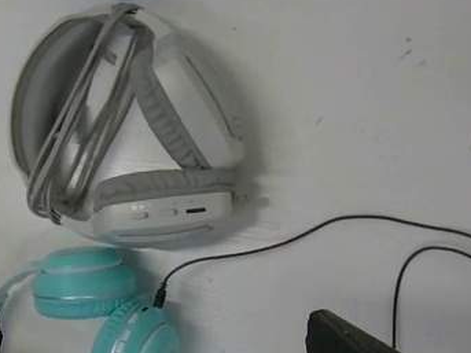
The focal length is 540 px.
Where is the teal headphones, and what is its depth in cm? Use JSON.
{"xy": [84, 282], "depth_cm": 43.0}
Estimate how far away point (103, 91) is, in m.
0.494
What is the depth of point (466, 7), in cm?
40.6
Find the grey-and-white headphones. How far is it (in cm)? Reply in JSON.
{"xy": [142, 209], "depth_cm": 38.9}
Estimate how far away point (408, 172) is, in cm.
42.2
